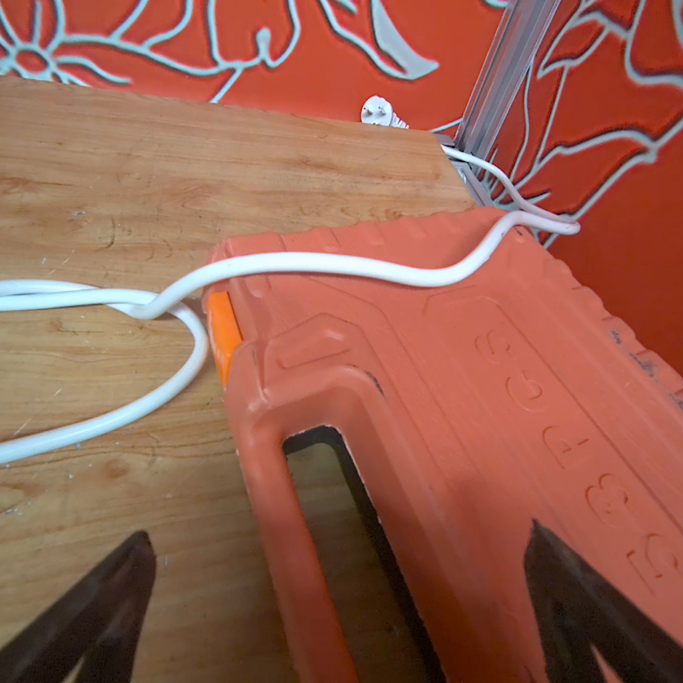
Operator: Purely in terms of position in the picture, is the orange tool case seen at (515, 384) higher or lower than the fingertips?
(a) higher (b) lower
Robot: (a)
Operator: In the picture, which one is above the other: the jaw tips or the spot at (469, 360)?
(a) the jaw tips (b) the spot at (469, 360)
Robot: (b)
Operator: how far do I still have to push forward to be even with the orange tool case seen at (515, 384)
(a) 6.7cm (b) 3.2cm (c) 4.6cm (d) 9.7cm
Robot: (a)
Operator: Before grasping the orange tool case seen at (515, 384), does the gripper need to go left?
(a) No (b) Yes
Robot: (a)
